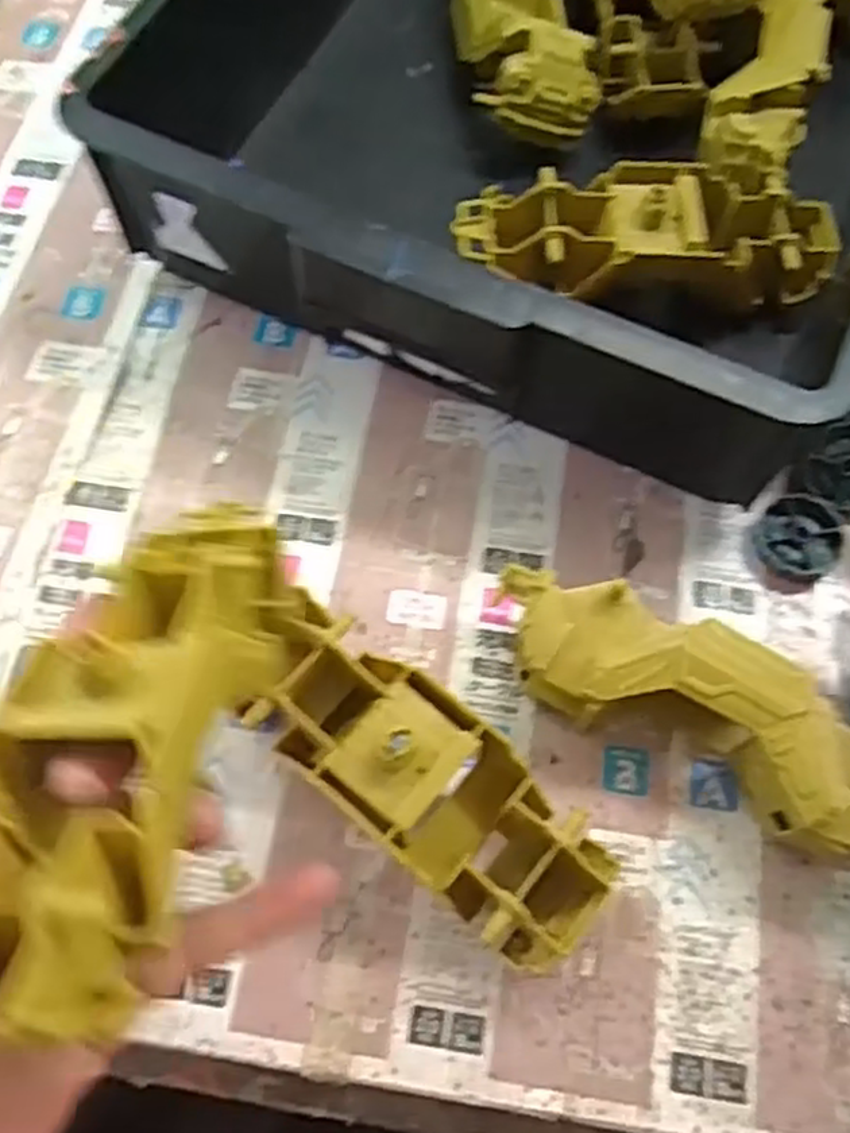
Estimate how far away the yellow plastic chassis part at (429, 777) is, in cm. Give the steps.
Endpoints: (276, 614), (600, 908)
True size ≈ 16.5 cm
Apparent size = sqrt((600 - 276)^2 + (908 - 614)^2) = 438 px
Focal length ≈ 940 px
Depth = focal length * true size / apparent size = 940 * 16.5 / 438 = 35.4 cm
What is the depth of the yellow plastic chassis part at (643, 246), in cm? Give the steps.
Endpoints: (452, 219), (839, 251)
True size ≈ 18.8 cm
Apparent size = sqrt((839 - 452)^2 + (251 - 219)^2) = 388 px
Depth = focal length * true size / apparent size = 940 * 18.8 / 388 = 45.5 cm
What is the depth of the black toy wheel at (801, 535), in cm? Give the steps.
Endpoints: (747, 540), (844, 540)
True size ≈ 4.4 cm
Apparent size = 844 - 747 = 97 px
Depth = focal length * true size / apparent size = 940 * 4.4 / 97 = 42.6 cm
